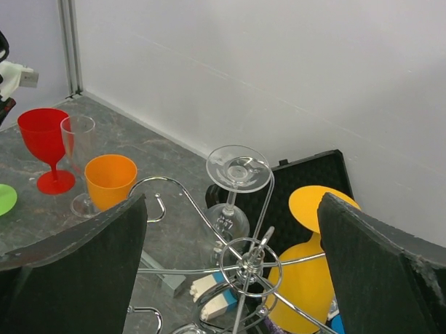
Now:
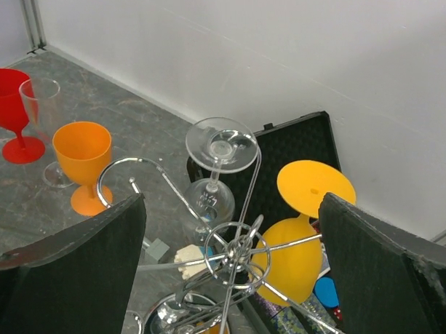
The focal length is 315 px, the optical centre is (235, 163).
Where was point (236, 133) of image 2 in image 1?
[251, 159]
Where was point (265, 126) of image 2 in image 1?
[281, 162]
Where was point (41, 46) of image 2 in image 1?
[78, 91]
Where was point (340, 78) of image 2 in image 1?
[352, 118]
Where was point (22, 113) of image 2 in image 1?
[59, 145]
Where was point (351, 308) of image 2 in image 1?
on the gripper
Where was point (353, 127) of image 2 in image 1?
[367, 165]
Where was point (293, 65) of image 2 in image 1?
[307, 106]
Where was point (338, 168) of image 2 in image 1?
hidden
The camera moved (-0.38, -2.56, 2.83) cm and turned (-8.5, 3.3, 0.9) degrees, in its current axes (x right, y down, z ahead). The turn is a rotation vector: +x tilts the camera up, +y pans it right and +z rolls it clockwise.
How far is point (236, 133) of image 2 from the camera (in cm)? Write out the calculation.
Same point in image 1: (251, 159)
Lens distortion: small
With the camera's turn undone = (251, 159) rotated by (8.5, -3.3, -0.9) degrees = (232, 112)
Disparity in y = 112 − 133 = -21 px
Pixels from centre = 112 − 163 = -51 px
Depth = (focal length × move down − pixels from centre × move ahead) ÷ disparity = (315 × (-2.56) − (-51) × 2.83) ÷ (-21) = (-806.4 − (-144.33)) ÷ (-21) = -662.07 ÷ (-21) = 31.5 cm
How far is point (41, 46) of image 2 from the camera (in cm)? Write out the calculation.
Same point in image 1: (78, 91)
Lens distortion: small
With the camera's turn undone = (78, 91) rotated by (8.5, -3.3, -0.9) degrees = (45, 39)
Disparity in y = 39 − 46 = -7 px, too small to triangulate
Depth by eye ≈ 89.3 cm
